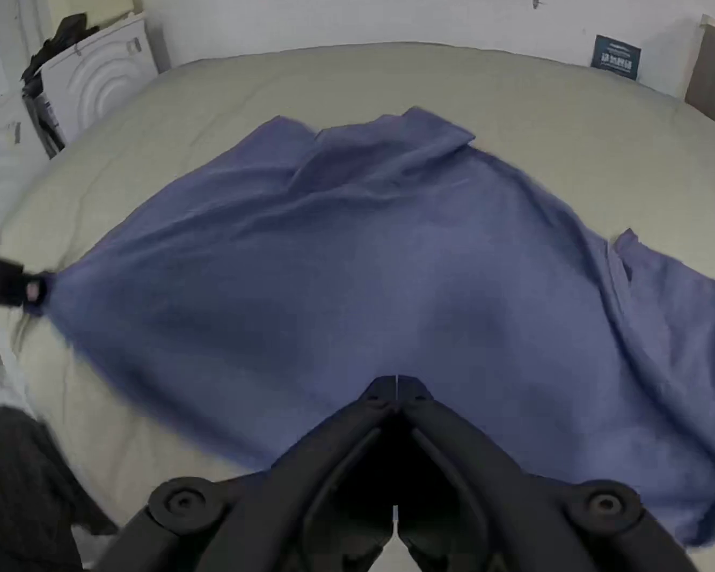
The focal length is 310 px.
Give me the depth of pixel (337, 226). [inches] Answer in a sentence. Answer: Seen from the camera, pixel (337, 226) lies at a depth of 9.5 in.
Give me the depth of pixel (303, 369). [inches] Answer in a sentence. Answer: Seen from the camera, pixel (303, 369) lies at a depth of 7.5 in.
Give me the depth of pixel (281, 29). [inches] Answer in a sentence. Answer: Seen from the camera, pixel (281, 29) lies at a depth of 33.2 in.
